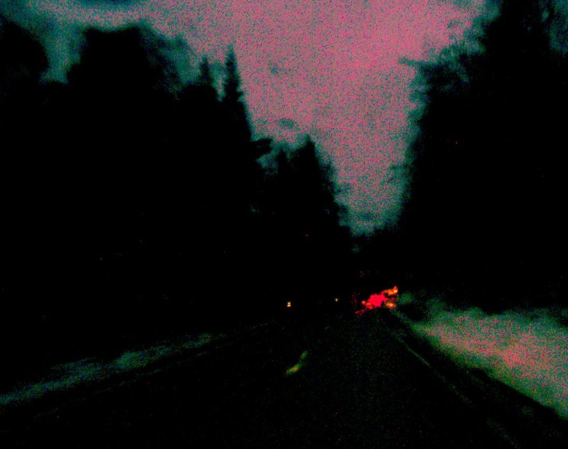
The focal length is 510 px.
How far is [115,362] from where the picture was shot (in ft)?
43.7

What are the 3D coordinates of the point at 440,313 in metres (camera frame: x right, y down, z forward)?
(8.16, 4.68, 25.57)

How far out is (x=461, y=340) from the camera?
1462 cm

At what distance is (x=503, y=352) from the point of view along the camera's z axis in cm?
1087

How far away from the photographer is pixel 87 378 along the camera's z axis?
9933 millimetres

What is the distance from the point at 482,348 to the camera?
12.0 metres

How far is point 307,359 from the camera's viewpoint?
40.3 feet

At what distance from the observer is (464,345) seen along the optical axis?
13251mm

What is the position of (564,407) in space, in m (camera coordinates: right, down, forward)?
(3.39, 2.19, 5.64)

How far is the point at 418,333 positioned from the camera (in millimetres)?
18627

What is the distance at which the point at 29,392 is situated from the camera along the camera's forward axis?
9371mm

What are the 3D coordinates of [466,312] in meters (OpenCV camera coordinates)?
(8.48, 4.13, 22.65)
